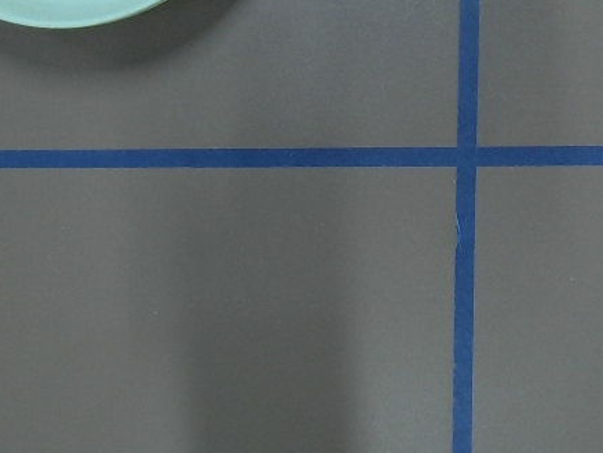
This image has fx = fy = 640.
**Please tell me the depth of the spot at pixel (508, 408) as seen from the camera. Answer in inches. Roughly is fine. Just the number.**
13

**What's the distance from my viewpoint to the spot at pixel (170, 149) (inches)? Roughly is fine. Just the number.**
14

**Distance, the spot at pixel (508, 408) to the spot at pixel (375, 380) (inches)? Roughly is fine. Just the number.**
3

**does the spot at pixel (208, 2) exceed 9 in in distance from the camera
(Y/N)**
Y

**how far is it the spot at pixel (208, 2) to the spot at pixel (170, 149)
Answer in inches. Roughly is fine. Just the number.**
3

**Is the gap between the camera and the spot at pixel (544, 141) smaller than 26 in? (Y/N)**
Y

**Is the separation between the spot at pixel (375, 380) and the camera under 33 in? (Y/N)**
Y

